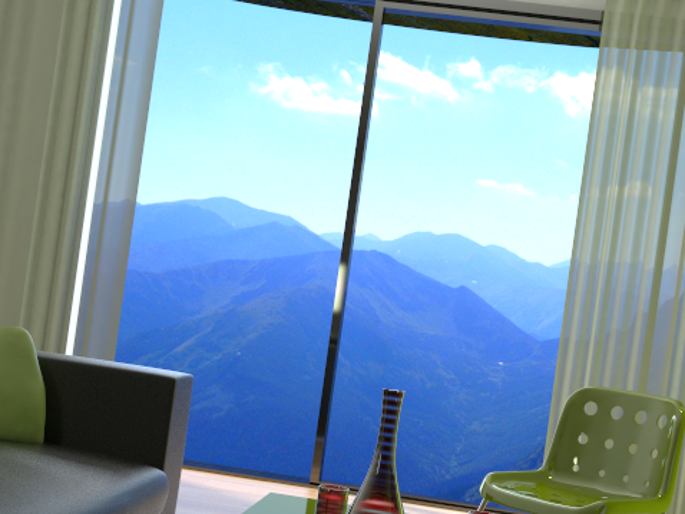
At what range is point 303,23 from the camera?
12483mm

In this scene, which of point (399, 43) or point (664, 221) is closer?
point (664, 221)

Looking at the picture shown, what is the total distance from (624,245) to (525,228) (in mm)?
6335

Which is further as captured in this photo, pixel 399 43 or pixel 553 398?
pixel 399 43

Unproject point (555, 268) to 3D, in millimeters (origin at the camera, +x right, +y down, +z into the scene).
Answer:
(2046, 111, 12188)

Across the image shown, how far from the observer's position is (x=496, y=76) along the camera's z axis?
40.7ft

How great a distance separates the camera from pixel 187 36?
483 inches

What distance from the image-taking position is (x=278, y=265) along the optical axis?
12406mm

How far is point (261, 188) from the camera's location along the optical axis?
12.4 meters

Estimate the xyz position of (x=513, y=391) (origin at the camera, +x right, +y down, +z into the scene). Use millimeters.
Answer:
(1652, 1299, 12195)

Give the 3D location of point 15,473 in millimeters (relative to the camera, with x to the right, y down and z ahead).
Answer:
(-834, 552, 3236)

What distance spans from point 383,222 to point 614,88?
6.53m

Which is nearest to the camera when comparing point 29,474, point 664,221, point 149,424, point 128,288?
point 29,474

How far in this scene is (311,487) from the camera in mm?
6177

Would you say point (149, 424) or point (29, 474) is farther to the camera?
point (149, 424)

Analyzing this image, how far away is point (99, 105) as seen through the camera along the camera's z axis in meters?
6.28

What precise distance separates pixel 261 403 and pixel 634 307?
6875 mm

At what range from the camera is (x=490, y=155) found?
12.4 m

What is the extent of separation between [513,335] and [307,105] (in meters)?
3.01

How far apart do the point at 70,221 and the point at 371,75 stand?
1.65 m

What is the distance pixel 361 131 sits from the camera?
6.28m

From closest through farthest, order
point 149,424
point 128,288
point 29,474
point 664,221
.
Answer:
point 29,474 → point 149,424 → point 664,221 → point 128,288

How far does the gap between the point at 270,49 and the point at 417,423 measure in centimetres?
391
